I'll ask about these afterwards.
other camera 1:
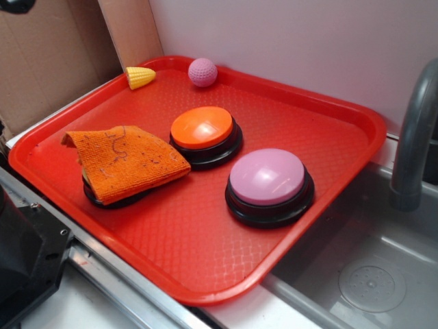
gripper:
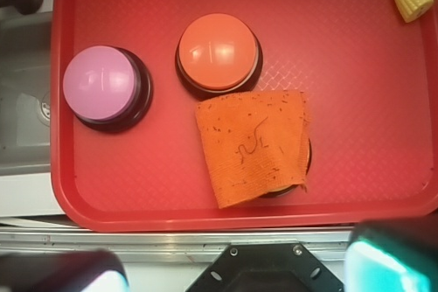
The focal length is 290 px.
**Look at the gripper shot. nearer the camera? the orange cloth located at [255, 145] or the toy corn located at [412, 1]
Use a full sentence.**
Of the two, the orange cloth located at [255, 145] and the toy corn located at [412, 1], the one nearest the camera is the orange cloth.

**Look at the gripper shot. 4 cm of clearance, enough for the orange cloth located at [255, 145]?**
No.

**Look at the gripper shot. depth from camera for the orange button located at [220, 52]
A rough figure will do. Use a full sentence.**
Measured from the camera, the orange button located at [220, 52] is 26 cm away.

